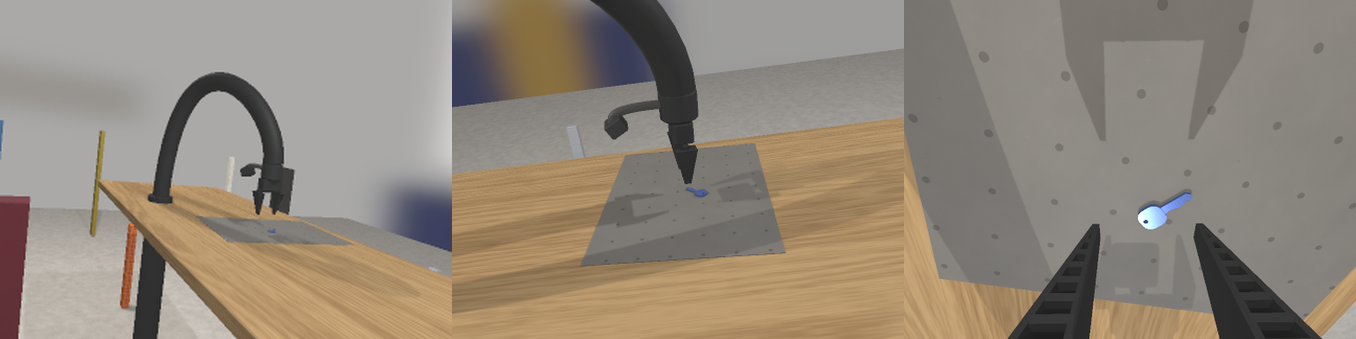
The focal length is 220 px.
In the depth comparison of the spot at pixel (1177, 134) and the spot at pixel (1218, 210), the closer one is the spot at pixel (1177, 134).
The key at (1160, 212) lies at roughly 17.6cm from the camera.
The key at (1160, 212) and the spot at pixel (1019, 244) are 12.5cm apart.
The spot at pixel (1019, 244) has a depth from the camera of 19.5cm.
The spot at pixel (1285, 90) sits 13.9cm from the camera.
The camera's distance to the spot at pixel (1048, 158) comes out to 15.8cm.
